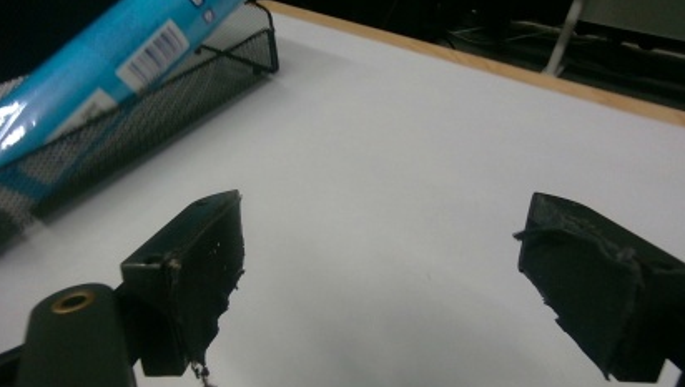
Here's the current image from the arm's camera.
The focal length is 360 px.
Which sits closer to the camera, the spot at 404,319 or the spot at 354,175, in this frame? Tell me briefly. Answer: the spot at 404,319
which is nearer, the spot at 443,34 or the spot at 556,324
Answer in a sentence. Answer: The spot at 556,324 is closer to the camera.
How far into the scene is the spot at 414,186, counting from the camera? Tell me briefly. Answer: Close to 28.7 cm.
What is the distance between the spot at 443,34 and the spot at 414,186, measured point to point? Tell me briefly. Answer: Looks like 179.6 cm.
